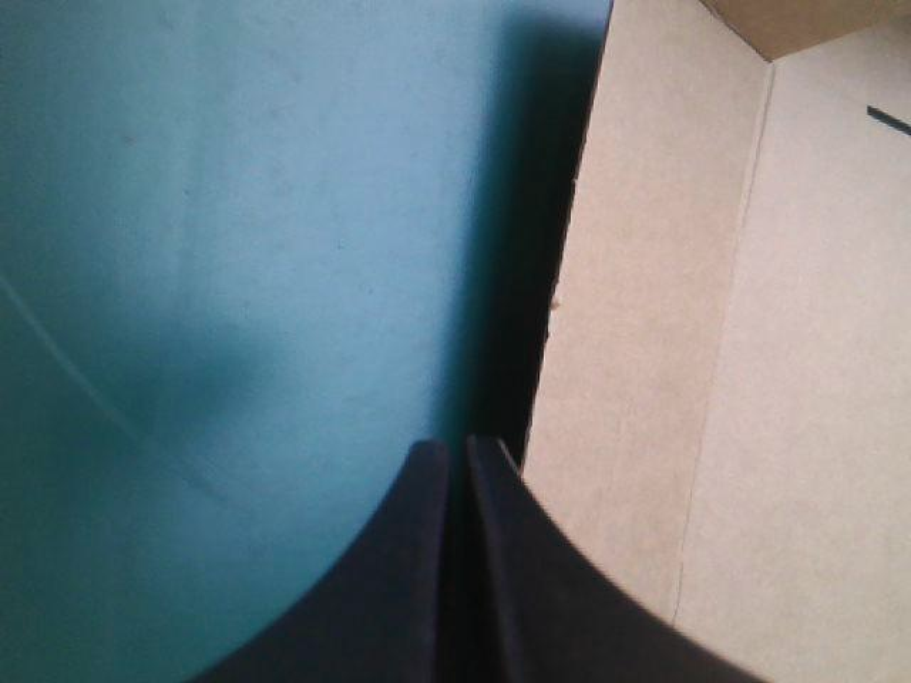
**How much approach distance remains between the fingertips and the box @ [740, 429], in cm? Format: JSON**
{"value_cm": 13.8}

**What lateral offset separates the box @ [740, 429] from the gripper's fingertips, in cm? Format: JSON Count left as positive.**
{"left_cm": -11.3}

